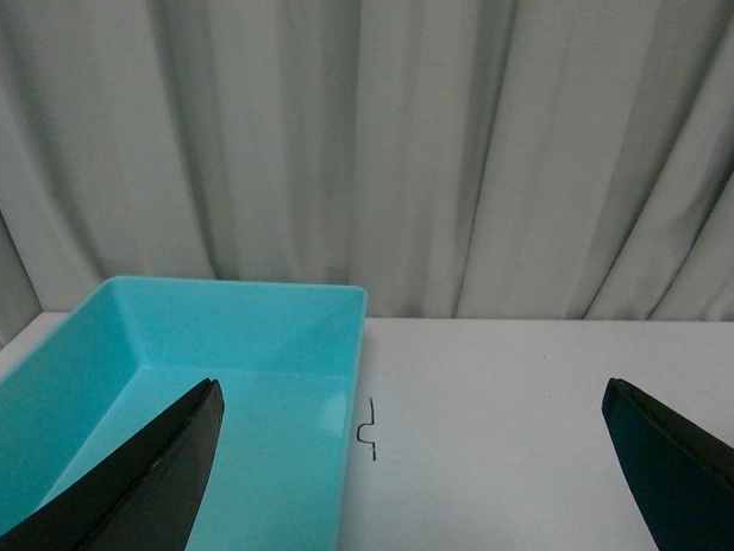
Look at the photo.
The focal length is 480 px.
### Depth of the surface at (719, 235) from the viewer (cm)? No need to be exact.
~50 cm

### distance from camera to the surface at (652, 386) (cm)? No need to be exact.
~48 cm

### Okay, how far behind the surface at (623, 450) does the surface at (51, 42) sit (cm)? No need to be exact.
~32 cm

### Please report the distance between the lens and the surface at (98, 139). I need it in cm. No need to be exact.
~46 cm

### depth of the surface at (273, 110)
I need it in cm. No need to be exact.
~43 cm

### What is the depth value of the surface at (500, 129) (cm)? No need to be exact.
~44 cm

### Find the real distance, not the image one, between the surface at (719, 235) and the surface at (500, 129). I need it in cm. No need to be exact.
~27 cm

